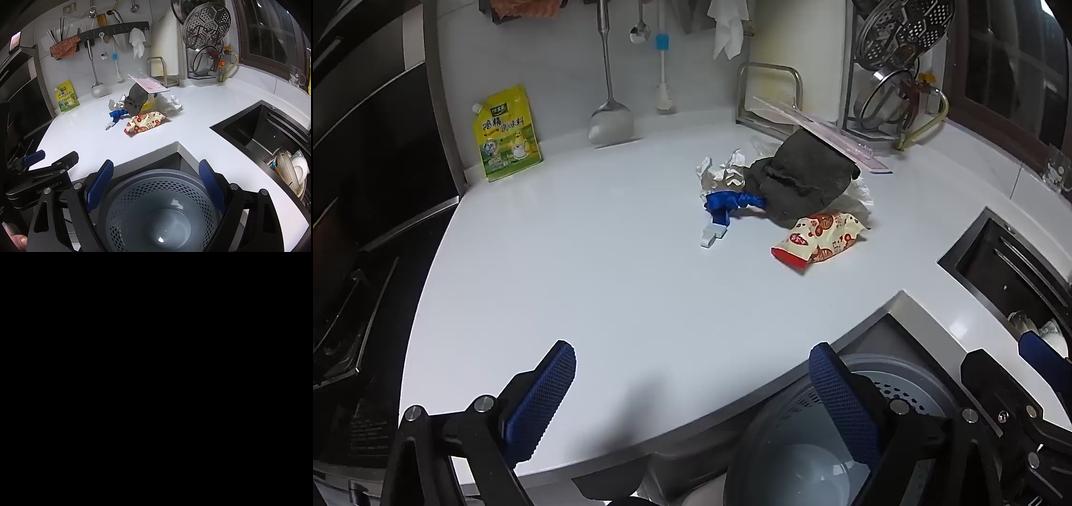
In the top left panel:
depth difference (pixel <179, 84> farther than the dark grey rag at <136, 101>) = 288 mm
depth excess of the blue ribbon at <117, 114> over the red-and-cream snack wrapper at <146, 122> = 50 mm
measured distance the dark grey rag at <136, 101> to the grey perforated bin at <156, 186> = 238 mm
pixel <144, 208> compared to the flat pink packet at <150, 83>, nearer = The flat pink packet at <150, 83>
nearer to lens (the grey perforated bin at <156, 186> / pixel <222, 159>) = Pixel <222, 159>
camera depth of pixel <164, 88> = 282 mm
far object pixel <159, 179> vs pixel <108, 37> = Pixel <108, 37>
